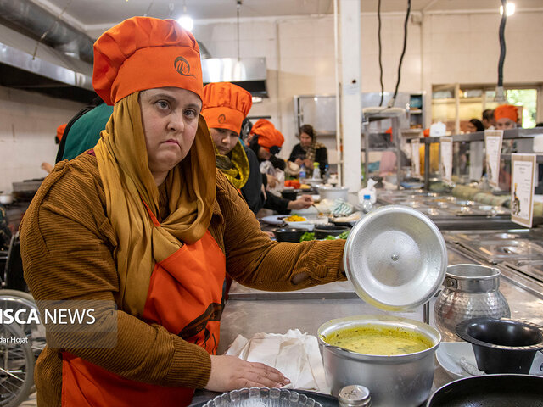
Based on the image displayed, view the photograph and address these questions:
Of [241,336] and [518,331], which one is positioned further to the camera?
[241,336]

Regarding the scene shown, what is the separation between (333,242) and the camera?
132 centimetres

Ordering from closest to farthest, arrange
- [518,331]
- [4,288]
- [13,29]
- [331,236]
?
[518,331], [331,236], [4,288], [13,29]

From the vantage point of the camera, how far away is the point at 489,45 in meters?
8.80

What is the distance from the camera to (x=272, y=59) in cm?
893

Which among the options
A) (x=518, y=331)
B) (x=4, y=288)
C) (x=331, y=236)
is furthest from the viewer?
(x=4, y=288)

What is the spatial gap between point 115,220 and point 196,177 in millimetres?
293

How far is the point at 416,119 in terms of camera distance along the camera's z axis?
881 centimetres

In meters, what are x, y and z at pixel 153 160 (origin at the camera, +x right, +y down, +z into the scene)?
(-0.29, -0.11, 1.18)

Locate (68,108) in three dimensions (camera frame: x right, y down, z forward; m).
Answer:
(-3.34, -1.57, 7.80)

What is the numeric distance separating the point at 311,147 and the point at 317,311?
19.9 ft

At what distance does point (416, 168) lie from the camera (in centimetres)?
539

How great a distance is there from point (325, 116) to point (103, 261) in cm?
785

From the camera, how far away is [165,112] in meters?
1.17

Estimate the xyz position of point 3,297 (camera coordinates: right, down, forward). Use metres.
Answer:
(-1.64, 0.57, 2.91)

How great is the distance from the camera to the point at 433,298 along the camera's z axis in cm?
151

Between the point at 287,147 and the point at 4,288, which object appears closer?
the point at 4,288

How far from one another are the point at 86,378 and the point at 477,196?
310 centimetres

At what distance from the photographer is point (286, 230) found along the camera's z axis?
2109mm

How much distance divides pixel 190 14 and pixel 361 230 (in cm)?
799

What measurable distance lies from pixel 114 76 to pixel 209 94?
4.61 ft

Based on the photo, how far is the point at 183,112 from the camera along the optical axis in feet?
3.94

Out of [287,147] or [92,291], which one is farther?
[287,147]
